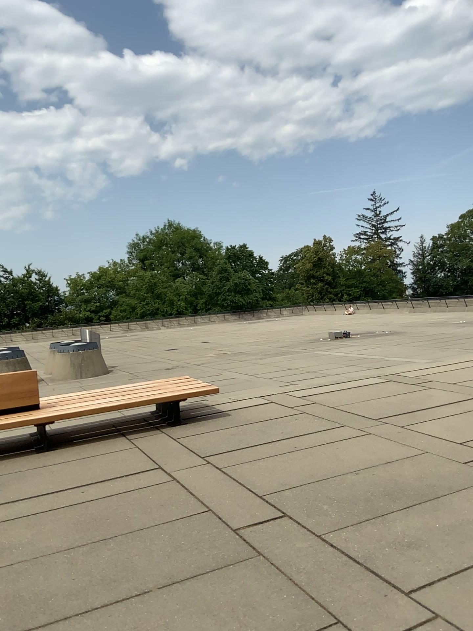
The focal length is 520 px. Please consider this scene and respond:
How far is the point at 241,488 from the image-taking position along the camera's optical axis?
4.05m

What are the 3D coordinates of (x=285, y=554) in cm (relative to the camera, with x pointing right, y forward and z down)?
(28, 300, 138)

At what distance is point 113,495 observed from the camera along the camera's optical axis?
413 centimetres

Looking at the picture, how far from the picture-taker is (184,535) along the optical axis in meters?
3.33

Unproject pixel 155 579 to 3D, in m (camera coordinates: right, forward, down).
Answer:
(-0.45, 2.85, 1.45)

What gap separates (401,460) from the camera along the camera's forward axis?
4414 mm

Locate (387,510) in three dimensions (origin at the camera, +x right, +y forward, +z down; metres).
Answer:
(1.00, 3.50, 1.31)

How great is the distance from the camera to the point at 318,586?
8.76 ft

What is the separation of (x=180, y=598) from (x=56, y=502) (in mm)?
1823

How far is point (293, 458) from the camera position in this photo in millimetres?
4645

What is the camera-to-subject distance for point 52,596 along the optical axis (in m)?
2.75

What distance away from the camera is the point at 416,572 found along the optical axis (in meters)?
2.73

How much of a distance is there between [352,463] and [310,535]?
4.34ft

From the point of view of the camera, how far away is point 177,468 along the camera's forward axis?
464cm
